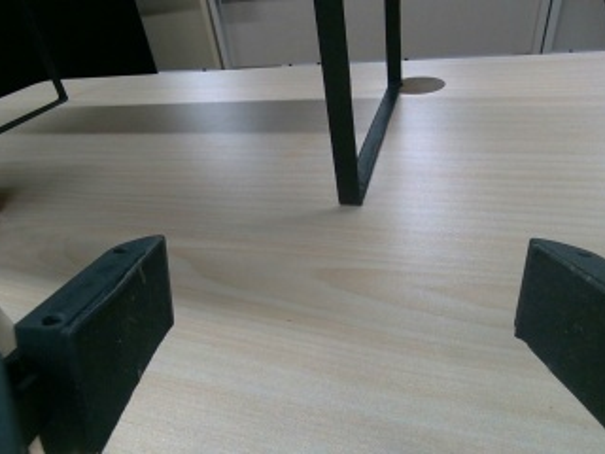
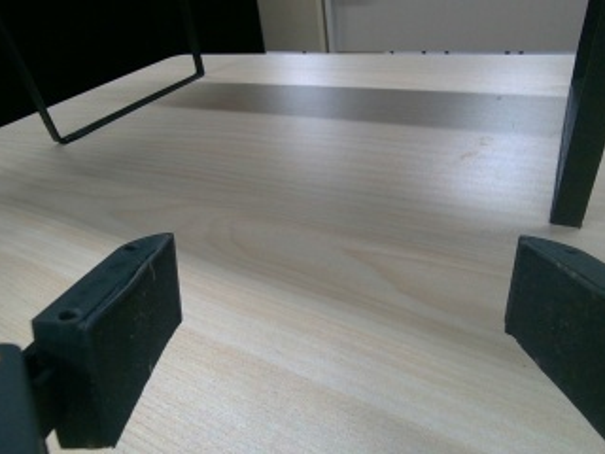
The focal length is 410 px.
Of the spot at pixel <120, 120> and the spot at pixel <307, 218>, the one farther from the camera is the spot at pixel <120, 120>.
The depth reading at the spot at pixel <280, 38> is 61.2 inches.
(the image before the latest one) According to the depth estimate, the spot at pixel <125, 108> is 14.4 inches from the camera.
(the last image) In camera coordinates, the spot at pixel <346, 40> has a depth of 54.5 inches.
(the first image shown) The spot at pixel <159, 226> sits 7.9 inches from the camera.
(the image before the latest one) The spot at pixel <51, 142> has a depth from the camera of 12.4 inches.
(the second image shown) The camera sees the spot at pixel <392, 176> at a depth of 8.0 inches.
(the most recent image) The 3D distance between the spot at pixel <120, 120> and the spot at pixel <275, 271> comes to 9.2 inches.
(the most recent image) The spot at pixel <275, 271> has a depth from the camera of 6.3 inches.
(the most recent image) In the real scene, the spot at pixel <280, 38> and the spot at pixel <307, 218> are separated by 60.9 inches, point to point.
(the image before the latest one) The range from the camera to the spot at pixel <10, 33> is 34.1 inches.
